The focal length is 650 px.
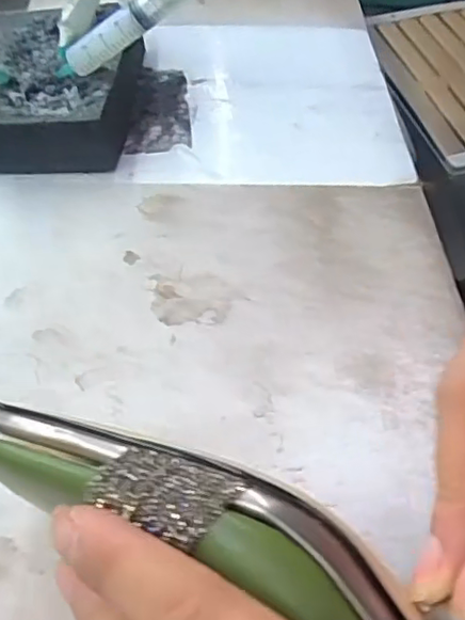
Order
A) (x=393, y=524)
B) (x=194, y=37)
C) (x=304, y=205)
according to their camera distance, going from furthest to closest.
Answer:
(x=194, y=37) → (x=304, y=205) → (x=393, y=524)

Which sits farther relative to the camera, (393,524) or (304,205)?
(304,205)

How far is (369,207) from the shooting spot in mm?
344

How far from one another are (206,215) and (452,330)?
0.138m

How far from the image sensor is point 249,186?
0.356 meters

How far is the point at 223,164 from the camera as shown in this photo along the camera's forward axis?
0.368m

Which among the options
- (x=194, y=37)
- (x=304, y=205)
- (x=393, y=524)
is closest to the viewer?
(x=393, y=524)

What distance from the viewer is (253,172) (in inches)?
14.35

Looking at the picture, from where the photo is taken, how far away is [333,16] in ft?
1.612

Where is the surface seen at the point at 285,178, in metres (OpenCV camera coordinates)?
(0.029, -0.072, 0.360)

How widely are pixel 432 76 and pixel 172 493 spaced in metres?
0.898

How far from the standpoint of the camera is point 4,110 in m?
0.354

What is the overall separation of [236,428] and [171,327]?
0.061 m

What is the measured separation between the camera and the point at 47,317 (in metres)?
0.303

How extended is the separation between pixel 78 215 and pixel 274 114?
0.450 feet

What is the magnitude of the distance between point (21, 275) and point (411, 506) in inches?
8.16

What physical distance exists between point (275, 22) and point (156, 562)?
429 mm

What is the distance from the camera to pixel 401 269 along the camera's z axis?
0.313 m

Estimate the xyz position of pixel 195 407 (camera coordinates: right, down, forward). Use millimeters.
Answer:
(-15, 40, 269)

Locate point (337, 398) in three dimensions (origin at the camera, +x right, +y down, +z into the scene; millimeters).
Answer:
(43, 37, 267)

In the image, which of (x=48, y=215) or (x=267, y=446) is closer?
(x=267, y=446)

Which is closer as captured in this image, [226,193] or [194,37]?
[226,193]

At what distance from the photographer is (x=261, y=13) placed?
1.586 feet
